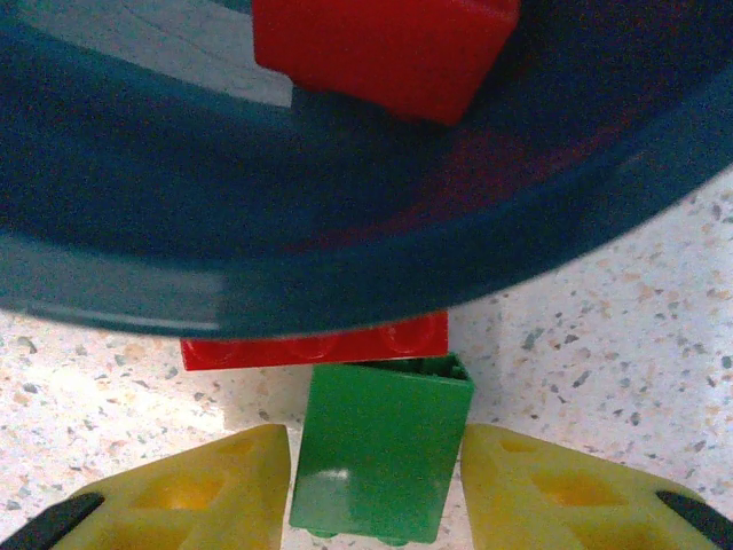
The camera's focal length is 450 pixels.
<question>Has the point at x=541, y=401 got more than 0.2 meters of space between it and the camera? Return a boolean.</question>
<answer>False</answer>
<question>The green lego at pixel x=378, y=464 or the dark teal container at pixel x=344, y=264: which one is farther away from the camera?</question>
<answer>green lego</answer>
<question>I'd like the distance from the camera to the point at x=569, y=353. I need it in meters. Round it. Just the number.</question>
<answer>0.10</answer>
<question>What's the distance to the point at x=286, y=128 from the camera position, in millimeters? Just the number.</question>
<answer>83</answer>
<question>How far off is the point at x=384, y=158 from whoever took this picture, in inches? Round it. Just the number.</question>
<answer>3</answer>
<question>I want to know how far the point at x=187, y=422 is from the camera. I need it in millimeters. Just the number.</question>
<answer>103</answer>
